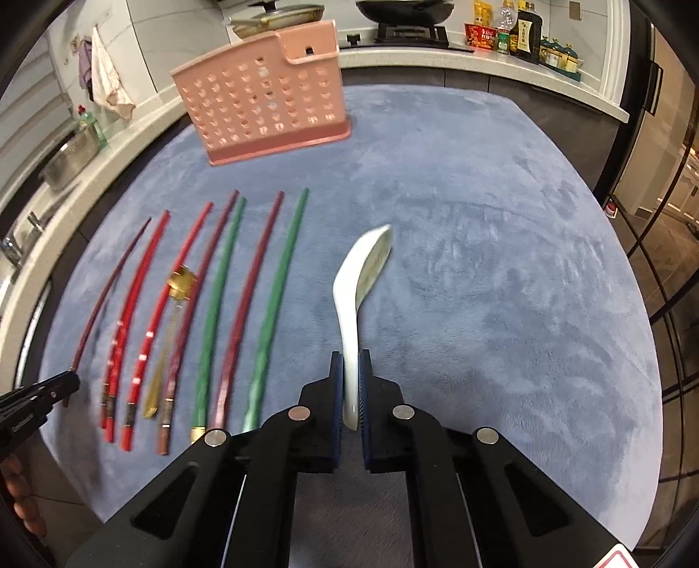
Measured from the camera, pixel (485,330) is 142 mm away.
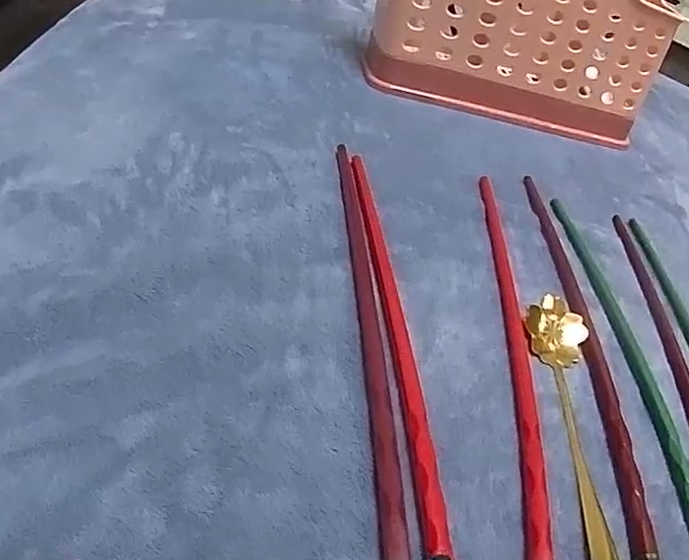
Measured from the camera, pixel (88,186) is 242 mm away.
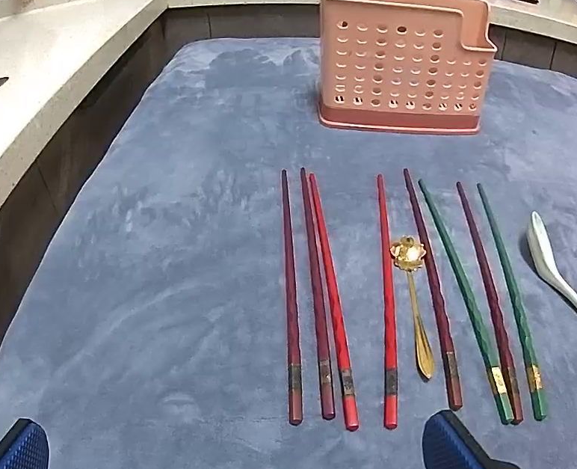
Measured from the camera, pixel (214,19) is 824 mm away.
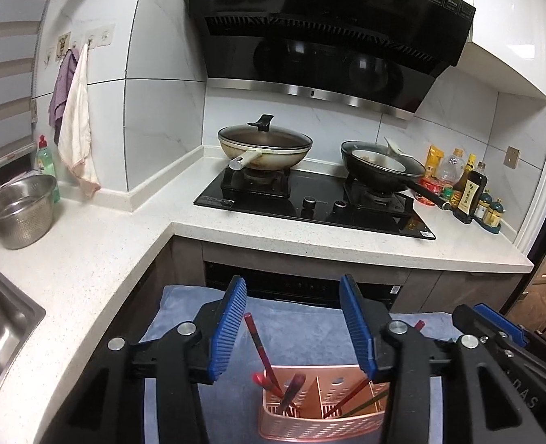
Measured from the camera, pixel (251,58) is 794 mm away.
